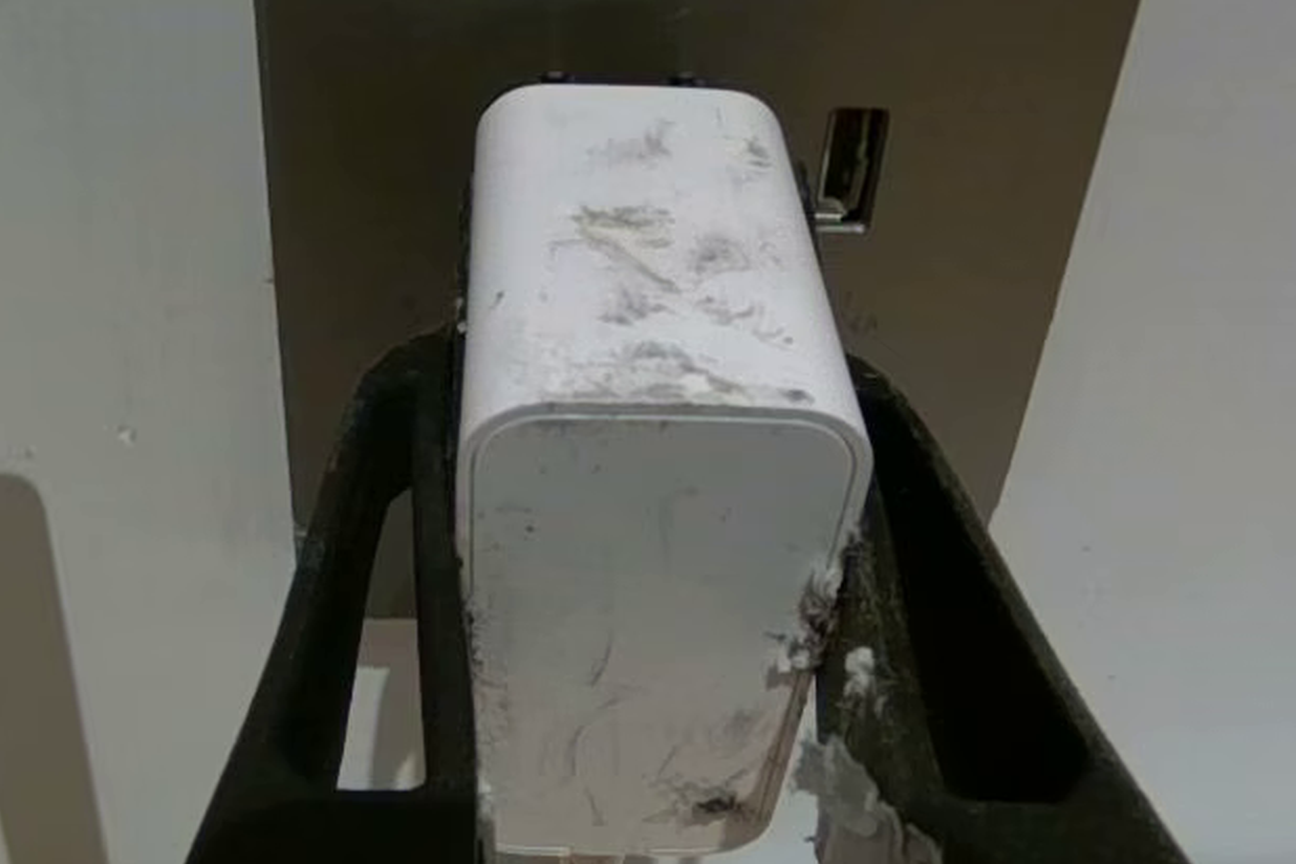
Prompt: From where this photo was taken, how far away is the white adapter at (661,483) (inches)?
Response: 4.0 in

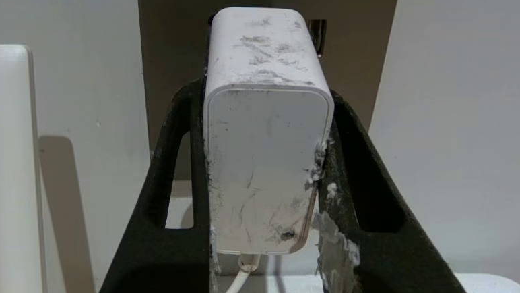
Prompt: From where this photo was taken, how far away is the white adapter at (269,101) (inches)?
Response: 3.9 in

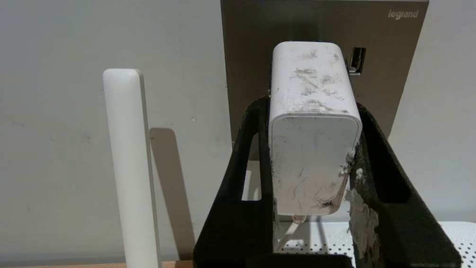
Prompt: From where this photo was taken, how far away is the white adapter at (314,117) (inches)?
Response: 3.8 in

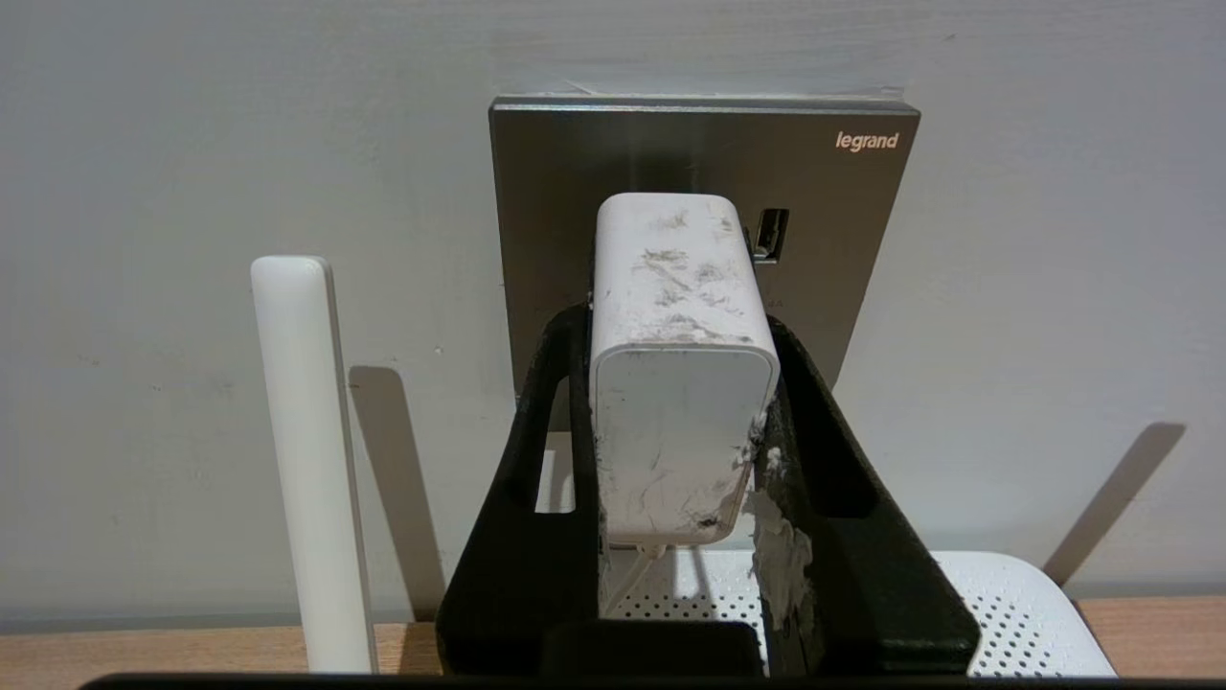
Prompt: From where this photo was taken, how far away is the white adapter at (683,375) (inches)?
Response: 3.9 in

